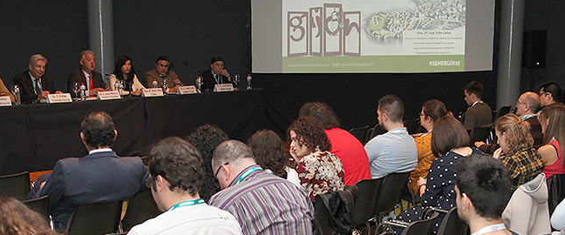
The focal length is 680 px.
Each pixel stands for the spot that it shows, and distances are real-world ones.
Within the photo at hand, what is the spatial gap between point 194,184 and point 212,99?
21.0 feet

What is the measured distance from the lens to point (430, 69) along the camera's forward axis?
10.1 metres

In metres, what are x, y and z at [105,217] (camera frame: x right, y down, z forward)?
(-1.12, 0.63, 4.28)

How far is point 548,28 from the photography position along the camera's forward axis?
39.2 feet

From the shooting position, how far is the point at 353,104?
37.6ft

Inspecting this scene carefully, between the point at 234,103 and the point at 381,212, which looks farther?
the point at 234,103

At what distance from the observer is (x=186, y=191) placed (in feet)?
8.79

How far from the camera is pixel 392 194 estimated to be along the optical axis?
4.96 meters

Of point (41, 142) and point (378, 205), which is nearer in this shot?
point (378, 205)

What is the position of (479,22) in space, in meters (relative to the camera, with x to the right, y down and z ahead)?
(3.01, -1.45, 10.28)

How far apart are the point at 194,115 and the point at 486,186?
654 centimetres

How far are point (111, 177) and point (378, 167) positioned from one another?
205cm

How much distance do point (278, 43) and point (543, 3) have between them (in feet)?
16.5

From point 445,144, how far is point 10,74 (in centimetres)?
833

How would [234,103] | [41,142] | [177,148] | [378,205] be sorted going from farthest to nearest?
[234,103] > [41,142] > [378,205] > [177,148]

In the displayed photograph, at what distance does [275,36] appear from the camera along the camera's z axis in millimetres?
10271

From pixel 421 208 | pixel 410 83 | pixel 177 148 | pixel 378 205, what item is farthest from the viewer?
pixel 410 83

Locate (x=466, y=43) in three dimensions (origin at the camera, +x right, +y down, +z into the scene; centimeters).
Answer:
(277, -111, 1019)

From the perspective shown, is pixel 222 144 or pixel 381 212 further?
pixel 381 212

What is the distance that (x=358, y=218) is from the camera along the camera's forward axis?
4702 mm

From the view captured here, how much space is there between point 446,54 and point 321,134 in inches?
248

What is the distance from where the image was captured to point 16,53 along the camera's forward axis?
10.7m

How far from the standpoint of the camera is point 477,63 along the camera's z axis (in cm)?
1035
